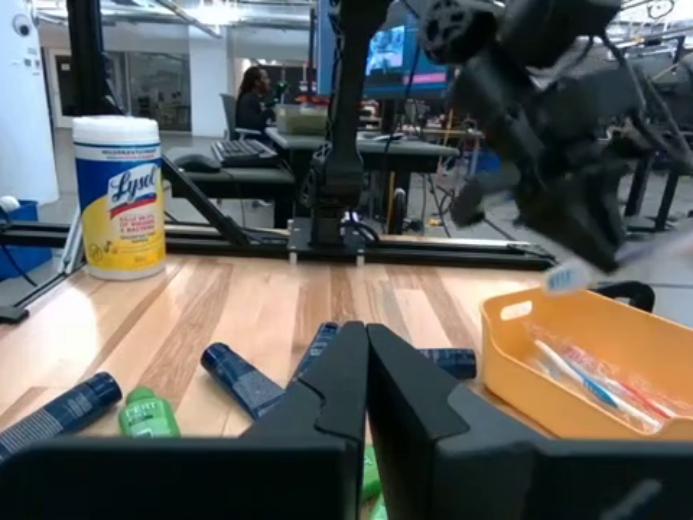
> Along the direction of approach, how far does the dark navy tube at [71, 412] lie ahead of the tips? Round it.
It's 19 cm.
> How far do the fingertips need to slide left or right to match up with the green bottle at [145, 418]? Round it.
14 cm left, roughly.
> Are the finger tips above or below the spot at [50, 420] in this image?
The finger tips appear above the spot at [50, 420] in the image.
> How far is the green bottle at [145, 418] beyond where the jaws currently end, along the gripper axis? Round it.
Looks like 18 cm.
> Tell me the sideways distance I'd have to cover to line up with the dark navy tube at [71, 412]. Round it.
It comes to 20 cm left.
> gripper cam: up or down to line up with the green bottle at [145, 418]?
Down in the wrist-cam view.
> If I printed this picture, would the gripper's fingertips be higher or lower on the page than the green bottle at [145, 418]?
In the picture, the gripper's fingertips appear higher than the green bottle at [145, 418].
